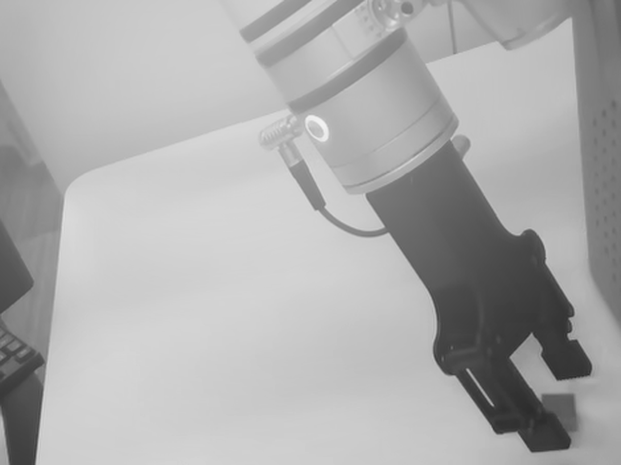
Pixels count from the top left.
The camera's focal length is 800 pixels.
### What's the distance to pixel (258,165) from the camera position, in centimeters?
63.4 cm

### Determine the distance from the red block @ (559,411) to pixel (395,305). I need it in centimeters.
12.4 cm

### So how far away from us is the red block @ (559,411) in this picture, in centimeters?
37.7 cm

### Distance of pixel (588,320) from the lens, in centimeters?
43.0 cm

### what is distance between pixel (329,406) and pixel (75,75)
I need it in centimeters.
40.5 cm

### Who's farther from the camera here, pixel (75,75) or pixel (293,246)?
pixel (75,75)

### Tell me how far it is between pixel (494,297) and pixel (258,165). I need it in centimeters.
34.0 cm

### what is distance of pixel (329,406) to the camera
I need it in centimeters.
42.8 cm

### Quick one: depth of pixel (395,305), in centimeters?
47.5 cm

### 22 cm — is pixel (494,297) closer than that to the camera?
no

